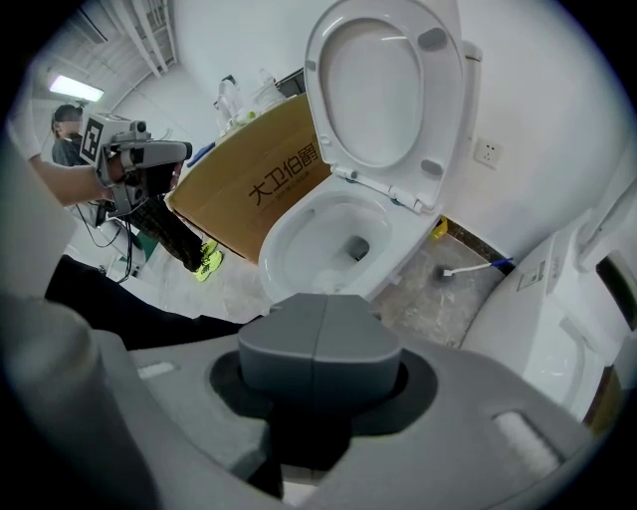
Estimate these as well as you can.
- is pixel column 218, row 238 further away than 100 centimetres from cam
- no
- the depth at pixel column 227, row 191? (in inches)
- It's 18.8 inches away.
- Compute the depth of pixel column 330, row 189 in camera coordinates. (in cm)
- Its depth is about 46.2 centimetres.
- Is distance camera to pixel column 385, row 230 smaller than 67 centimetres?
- yes
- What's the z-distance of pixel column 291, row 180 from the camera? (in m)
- 0.607 metres or so.
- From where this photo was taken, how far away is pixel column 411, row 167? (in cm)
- That's 24.4 centimetres.
